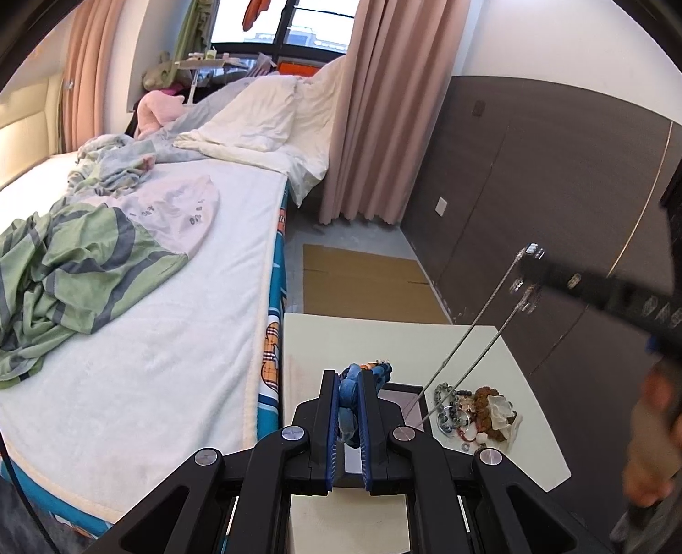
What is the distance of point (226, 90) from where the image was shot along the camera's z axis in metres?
1.389

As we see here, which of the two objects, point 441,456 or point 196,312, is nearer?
point 441,456

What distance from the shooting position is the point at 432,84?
1.345 m

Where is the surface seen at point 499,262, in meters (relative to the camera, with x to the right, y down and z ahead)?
(0.641, -0.072, 1.014)

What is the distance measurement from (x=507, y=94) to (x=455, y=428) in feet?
4.537

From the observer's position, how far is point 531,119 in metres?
0.821

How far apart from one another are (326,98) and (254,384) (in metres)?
1.755

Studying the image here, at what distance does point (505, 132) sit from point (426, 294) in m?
0.916

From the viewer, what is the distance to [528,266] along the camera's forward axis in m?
0.144

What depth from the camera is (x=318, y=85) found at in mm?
1561

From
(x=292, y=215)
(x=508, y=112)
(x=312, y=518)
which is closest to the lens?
(x=312, y=518)

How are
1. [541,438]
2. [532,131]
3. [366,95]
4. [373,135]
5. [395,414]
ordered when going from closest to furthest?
[395,414] → [541,438] → [532,131] → [366,95] → [373,135]

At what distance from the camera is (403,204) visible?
73.52 inches

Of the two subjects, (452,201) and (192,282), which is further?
(452,201)

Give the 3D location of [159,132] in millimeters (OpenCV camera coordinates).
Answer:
(-1035, -865, 1222)

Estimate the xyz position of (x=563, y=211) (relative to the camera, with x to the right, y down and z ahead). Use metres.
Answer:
(0.735, -0.243, 0.707)

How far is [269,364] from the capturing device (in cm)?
36.7

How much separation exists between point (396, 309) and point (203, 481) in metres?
1.254

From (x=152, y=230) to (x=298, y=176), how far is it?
76.0 centimetres

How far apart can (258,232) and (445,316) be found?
1.017 meters

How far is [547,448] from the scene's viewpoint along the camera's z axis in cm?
30.7

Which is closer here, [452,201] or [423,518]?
[423,518]

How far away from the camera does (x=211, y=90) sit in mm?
1617
